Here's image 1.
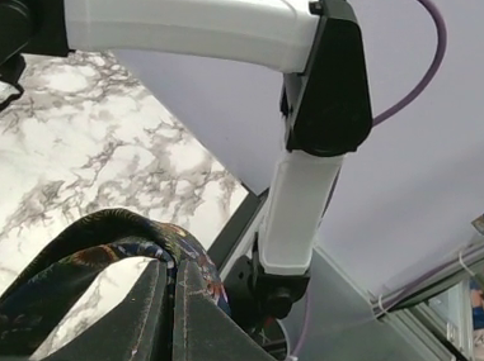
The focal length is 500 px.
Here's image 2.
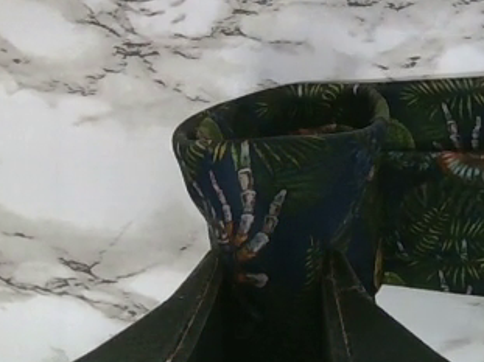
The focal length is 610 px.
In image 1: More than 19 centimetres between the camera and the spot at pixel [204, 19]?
yes

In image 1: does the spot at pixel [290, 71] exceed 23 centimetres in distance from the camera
yes

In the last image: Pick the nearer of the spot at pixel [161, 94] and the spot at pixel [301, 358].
the spot at pixel [301, 358]

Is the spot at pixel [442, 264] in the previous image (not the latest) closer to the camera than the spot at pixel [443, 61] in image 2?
no

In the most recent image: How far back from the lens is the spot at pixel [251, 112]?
15.7 centimetres

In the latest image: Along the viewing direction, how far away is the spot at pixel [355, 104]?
16.2 centimetres

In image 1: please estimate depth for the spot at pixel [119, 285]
59.3 centimetres

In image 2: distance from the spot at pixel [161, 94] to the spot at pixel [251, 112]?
5.2 centimetres

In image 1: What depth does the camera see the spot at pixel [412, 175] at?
85.0 centimetres

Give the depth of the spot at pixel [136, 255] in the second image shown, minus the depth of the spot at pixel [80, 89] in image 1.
-52.3 centimetres

